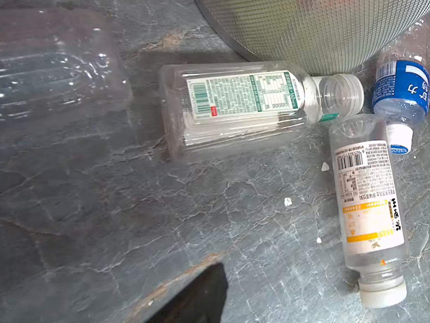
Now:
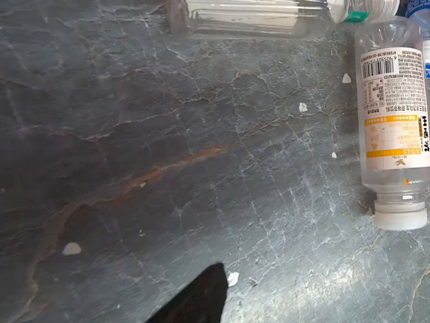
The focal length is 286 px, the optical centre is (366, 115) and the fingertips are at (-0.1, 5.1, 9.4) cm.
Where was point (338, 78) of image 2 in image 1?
[317, 167]
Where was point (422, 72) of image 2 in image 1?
[388, 159]
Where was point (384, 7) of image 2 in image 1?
[351, 103]
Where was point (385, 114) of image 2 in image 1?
[358, 202]
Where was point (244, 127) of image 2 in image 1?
[237, 231]
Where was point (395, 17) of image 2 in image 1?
[361, 114]
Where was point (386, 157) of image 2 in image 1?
[363, 242]
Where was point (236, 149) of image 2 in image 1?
[230, 253]
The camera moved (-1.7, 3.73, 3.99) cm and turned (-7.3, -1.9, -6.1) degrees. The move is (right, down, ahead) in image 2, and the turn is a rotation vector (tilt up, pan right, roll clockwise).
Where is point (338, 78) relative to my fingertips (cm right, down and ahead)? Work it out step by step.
Same point in image 1: (317, 167)
Lens distortion: small, but non-square pixels can throw off triangulation
Estimated depth ≈ 24.5 cm
Right of the camera ≈ -2.4 cm
Down from the camera ≈ -3.0 cm
Offset = (right, down, depth) - fingertips = (-2.4, -3.0, 24.5) - (-0.1, 5.1, 9.4) = (-2.3, -8.1, 15.1) cm
Between the fingers? no
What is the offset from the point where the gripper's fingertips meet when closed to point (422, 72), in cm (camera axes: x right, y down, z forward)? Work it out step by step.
Same point in image 1: (388, 159)
Lens distortion: small, but non-square pixels can throw off triangulation
Estimated depth ≈ 22.0 cm
Right of the camera ≈ 4.3 cm
Down from the camera ≈ -3.1 cm
Offset = (right, down, depth) - fingertips = (4.3, -3.1, 22.0) - (-0.1, 5.1, 9.4) = (4.4, -8.2, 12.6) cm
Between the fingers? no
